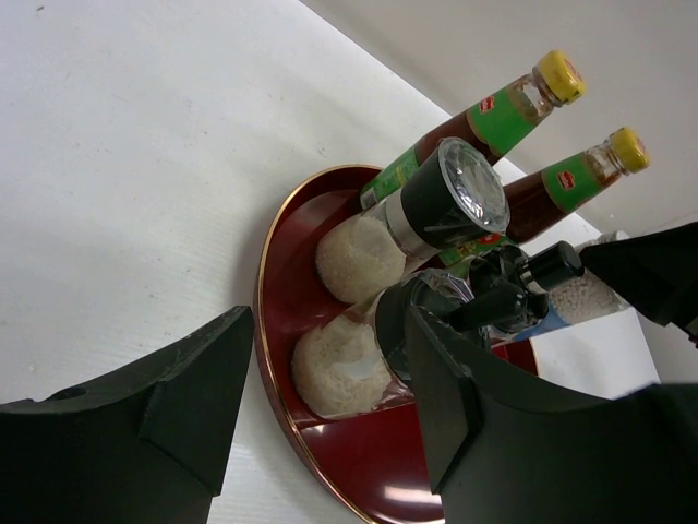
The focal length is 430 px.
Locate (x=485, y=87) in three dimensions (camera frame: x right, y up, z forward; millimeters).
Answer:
(203, 253, 593)

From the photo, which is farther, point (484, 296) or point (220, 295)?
point (220, 295)

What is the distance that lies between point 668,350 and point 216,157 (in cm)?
82.5

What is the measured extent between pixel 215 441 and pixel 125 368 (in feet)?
0.107

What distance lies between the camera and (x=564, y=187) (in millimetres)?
320

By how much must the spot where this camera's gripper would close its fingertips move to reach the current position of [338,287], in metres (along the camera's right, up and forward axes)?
(0.003, 0.003, 0.159)

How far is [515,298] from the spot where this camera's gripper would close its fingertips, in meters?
0.089

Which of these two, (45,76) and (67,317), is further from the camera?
(45,76)

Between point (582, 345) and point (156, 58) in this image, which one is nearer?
point (156, 58)

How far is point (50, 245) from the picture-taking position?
8.73 inches

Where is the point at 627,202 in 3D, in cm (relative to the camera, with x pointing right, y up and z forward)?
(52.3, 12.0, 76.8)

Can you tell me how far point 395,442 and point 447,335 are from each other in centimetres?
22.1

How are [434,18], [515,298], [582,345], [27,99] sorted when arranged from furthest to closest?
[582,345] > [434,18] > [27,99] > [515,298]

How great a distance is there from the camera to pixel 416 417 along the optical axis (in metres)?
0.323

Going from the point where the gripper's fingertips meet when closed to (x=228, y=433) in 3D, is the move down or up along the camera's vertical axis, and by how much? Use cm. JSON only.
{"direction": "down", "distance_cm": 3.1}

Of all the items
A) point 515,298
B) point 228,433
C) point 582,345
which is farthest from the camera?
point 582,345

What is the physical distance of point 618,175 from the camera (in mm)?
305

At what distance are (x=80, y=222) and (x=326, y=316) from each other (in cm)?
16.6

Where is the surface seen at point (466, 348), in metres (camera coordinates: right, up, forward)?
(0.029, -0.019, 0.100)

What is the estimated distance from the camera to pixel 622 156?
29.4 cm

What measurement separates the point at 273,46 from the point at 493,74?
322 mm

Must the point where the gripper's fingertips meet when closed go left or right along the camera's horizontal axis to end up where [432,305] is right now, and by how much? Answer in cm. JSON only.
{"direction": "right", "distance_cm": 4.9}

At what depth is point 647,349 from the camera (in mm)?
704

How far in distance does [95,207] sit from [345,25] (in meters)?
0.411

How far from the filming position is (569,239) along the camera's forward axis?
27.00 inches

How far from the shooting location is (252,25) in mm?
403

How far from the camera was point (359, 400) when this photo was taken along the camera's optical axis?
251 millimetres
